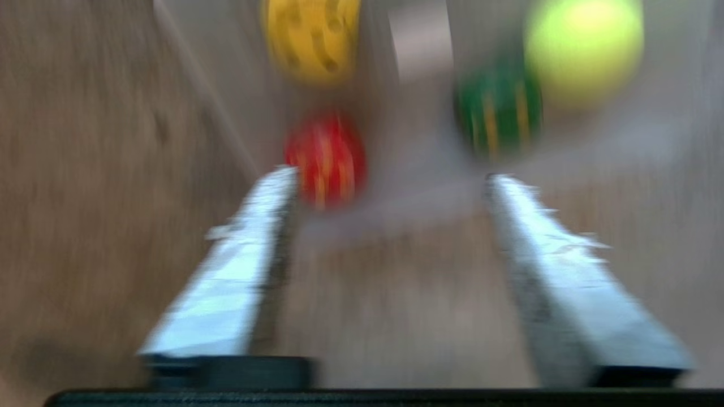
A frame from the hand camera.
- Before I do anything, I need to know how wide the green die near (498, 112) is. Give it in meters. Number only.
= 0.056
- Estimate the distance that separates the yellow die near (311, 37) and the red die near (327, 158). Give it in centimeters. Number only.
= 7.7
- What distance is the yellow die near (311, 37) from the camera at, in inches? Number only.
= 8.3
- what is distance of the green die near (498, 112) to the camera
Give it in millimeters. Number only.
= 240
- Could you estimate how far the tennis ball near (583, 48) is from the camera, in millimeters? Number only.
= 212
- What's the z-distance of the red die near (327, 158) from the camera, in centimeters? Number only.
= 25.1
